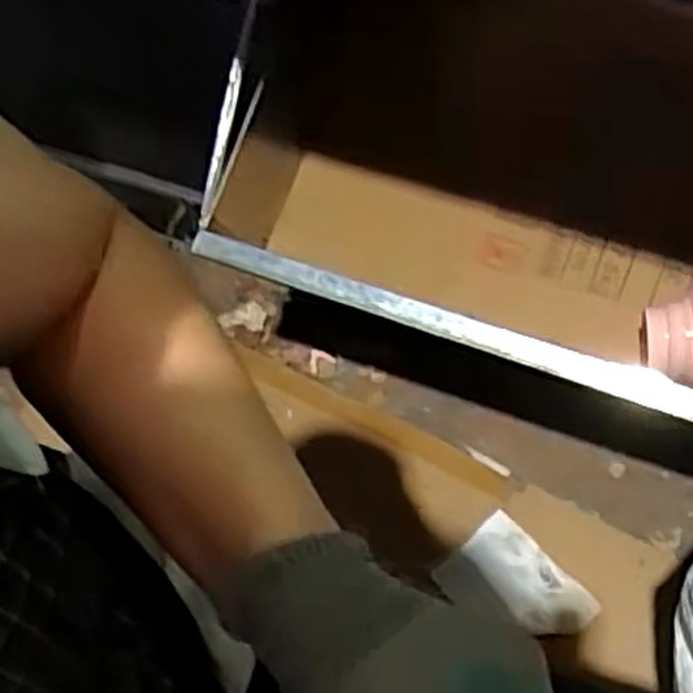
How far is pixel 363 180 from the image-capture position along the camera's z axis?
35.44 inches

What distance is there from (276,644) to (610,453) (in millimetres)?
679

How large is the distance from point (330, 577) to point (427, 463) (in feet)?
2.14

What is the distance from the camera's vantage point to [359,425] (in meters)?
0.98

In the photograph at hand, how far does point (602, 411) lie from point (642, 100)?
12.06 inches

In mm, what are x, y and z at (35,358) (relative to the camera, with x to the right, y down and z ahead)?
(-123, 6, 380)

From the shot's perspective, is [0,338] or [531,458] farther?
[531,458]

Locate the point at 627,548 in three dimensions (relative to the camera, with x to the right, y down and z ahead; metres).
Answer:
(0.283, 0.203, 0.865)

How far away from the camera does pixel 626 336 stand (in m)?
0.83

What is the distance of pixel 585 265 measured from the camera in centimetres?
83.5

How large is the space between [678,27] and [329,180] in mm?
350

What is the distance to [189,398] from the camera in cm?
35.6

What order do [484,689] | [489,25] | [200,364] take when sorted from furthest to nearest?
[489,25] > [200,364] > [484,689]

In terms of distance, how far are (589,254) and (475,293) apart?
0.12 meters

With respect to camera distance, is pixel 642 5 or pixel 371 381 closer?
pixel 642 5

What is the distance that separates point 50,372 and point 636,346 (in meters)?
0.59

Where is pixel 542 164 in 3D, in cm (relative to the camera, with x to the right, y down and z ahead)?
(20.9, -19.2, 94.8)

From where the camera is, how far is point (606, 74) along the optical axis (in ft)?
2.73

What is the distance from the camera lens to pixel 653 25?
2.516ft

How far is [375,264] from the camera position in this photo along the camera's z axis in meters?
0.92

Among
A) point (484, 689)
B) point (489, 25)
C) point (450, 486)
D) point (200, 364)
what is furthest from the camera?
point (450, 486)

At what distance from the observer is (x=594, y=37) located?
2.630 feet

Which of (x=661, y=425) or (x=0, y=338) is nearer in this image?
(x=0, y=338)
